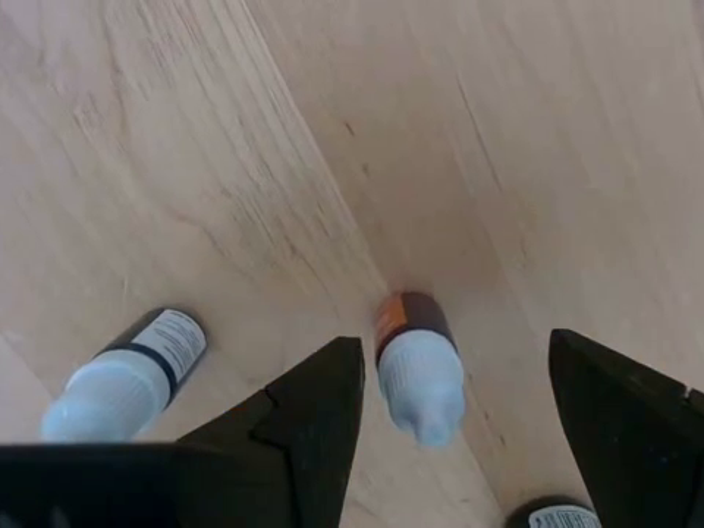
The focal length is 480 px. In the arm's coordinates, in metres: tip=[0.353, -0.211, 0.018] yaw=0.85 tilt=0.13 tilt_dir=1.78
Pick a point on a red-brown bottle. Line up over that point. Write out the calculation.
Red-brown bottle: at (417, 365)
Spot straight below the gripper: (456, 340)
Offset right in the picture ≈ -0.009 m
Offset up in the picture ≈ -0.003 m
Picture right, in the arm's axes = (cos(yaw), sin(yaw)) = (cos(0.85), sin(0.85)) = (0.660, 0.751)
Picture up, in the arm's axes = (-sin(yaw), cos(yaw)) = (-0.751, 0.660)
Move = offset right × picture right + offset up × picture up = -0.009 × (0.660, 0.751) + (-0.003) × (-0.751, 0.660) = (-0.004, -0.009) m
Target = tip + move = (0.353, -0.211) + (-0.004, -0.009) = (0.349, -0.220) m
Length of the move = √((-0.004)² + (-0.009)²) = 0.010 m
Lined up before the move (within 0.02 m)? 0.010 < 0.02, so yes
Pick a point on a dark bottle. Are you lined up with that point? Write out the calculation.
Dark bottle: at (126, 383)
Spot straight below the gripper: (456, 340)
Offset right in the picture ≈ -0.073 m
Offset up in the picture ≈ -0.005 m
Picture right, in the arm's axes = (cos(yaw), sin(yaw)) = (cos(0.85), sin(0.85)) = (0.660, 0.751)
Picture up, in the arm's axes = (-sin(yaw), cos(yaw)) = (-0.751, 0.660)
Move = offset right × picture right + offset up × picture up = -0.073 × (0.660, 0.751) + (-0.005) × (-0.751, 0.660) = (-0.044, -0.058) m
Target = tip + move = (0.353, -0.211) + (-0.044, -0.058) = (0.309, -0.269) m
Length of the move = √((-0.044)² + (-0.058)²) = 0.073 m
Lined up (within 0.02 m)? 0.073 ≥ 0.02, so no
